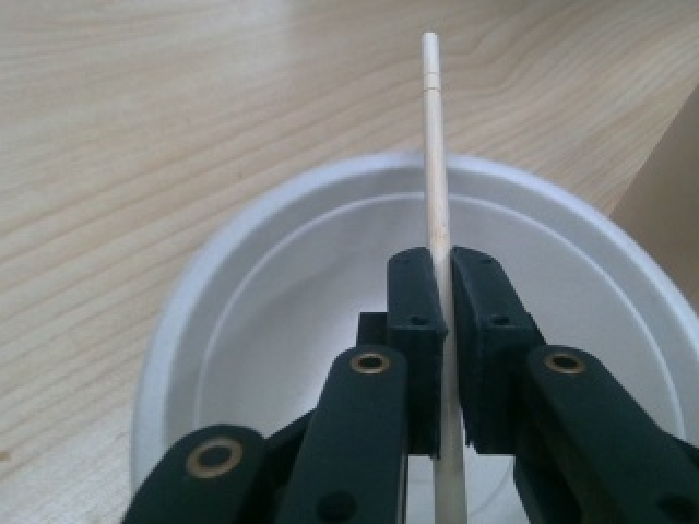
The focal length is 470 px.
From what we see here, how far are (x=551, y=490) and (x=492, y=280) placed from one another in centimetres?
3.7

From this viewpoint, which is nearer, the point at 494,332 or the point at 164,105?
the point at 494,332

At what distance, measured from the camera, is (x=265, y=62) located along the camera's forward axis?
8.55 inches

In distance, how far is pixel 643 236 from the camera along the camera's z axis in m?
0.151

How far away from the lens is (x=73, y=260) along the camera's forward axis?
6.37 inches

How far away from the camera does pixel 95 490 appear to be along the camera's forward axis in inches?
5.08

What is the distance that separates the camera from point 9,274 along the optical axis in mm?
158

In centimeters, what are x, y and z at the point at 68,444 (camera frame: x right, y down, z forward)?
(-7.6, 5.0, 13.4)

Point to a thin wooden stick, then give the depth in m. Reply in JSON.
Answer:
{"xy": [435, 164], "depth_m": 0.112}

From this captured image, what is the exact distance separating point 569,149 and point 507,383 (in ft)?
0.535

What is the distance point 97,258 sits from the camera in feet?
0.534

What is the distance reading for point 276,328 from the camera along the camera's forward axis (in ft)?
0.442

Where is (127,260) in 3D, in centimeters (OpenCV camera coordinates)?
(-7.3, 0.0, 16.3)

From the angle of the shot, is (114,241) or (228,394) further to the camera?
(114,241)

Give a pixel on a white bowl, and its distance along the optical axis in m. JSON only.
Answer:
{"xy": [256, 317], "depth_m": 0.127}

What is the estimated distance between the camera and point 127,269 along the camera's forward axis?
161 mm

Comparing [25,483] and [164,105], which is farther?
[164,105]

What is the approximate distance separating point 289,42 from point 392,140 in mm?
75

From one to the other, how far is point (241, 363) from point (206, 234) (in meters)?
0.062
